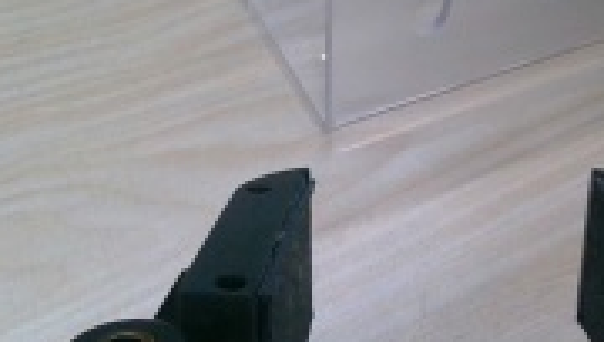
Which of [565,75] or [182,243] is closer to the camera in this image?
[182,243]

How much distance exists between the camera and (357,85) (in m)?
0.197

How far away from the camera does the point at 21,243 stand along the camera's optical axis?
0.186 metres

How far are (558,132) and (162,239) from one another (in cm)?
11.4

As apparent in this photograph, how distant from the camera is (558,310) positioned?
169 millimetres

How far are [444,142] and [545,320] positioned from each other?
60mm

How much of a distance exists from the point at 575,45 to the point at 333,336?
0.408 feet

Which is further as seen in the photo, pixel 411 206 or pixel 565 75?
pixel 565 75

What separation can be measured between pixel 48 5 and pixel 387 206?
0.413 feet

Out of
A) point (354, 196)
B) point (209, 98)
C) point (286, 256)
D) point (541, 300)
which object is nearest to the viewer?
point (286, 256)

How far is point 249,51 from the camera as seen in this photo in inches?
8.92

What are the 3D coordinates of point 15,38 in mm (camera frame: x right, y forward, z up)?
(-83, 231, 38)

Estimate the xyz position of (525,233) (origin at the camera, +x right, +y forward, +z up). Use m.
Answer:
(0.058, 0.184, -0.016)

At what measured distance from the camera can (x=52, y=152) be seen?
0.667 ft

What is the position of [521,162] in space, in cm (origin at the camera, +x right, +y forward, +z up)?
(6.2, 19.9, 0.2)

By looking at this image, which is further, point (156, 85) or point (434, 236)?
point (156, 85)

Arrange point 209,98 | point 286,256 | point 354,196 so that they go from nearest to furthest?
point 286,256 → point 354,196 → point 209,98

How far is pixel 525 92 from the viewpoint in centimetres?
21.5

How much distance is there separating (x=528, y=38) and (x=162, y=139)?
0.355 ft

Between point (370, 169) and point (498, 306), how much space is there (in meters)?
0.052

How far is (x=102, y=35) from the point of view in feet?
0.760

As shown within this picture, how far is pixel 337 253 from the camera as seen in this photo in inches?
7.14

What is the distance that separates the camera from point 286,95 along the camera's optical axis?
0.707ft
